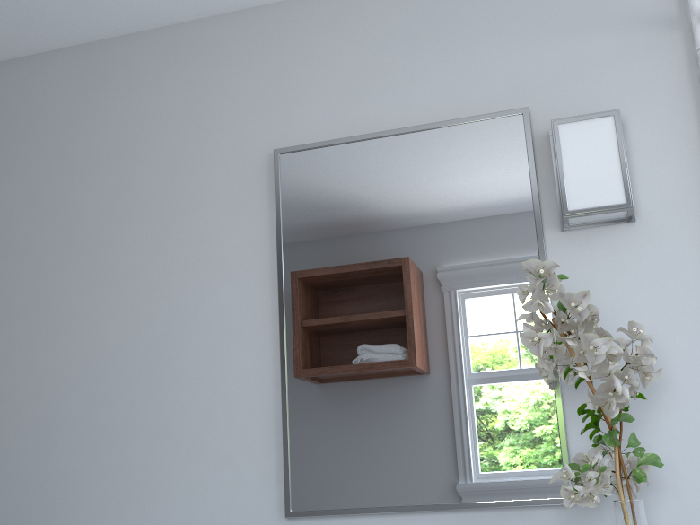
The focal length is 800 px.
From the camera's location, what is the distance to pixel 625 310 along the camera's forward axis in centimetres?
187

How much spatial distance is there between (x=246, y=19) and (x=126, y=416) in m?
1.19

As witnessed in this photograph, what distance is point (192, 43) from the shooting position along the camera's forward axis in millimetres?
2402

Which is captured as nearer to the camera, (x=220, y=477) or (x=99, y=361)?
(x=220, y=477)

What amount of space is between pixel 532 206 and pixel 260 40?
37.4 inches

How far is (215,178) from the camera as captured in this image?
7.44ft

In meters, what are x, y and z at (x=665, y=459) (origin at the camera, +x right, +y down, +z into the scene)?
(0.71, 0.44, 1.76)

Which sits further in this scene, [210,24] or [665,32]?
[210,24]

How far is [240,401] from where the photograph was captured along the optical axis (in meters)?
2.08

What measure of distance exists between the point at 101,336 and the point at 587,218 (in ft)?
4.43

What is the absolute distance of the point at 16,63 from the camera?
2576mm

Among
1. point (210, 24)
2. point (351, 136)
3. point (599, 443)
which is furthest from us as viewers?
point (210, 24)

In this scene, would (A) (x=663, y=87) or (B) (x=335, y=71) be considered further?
(B) (x=335, y=71)

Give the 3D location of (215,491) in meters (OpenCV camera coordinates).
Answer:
(-0.35, 0.59, 2.04)

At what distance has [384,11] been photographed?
7.36ft

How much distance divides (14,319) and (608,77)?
1785mm

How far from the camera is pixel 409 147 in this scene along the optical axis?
2.09 meters

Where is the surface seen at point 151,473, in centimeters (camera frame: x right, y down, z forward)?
(-53, 56, 211)

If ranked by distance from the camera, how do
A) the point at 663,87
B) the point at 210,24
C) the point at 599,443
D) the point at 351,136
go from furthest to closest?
the point at 210,24, the point at 351,136, the point at 663,87, the point at 599,443

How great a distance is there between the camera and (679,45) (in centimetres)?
198

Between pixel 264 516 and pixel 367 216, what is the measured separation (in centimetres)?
81

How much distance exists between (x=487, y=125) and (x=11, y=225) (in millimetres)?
1450

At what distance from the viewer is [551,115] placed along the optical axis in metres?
2.03
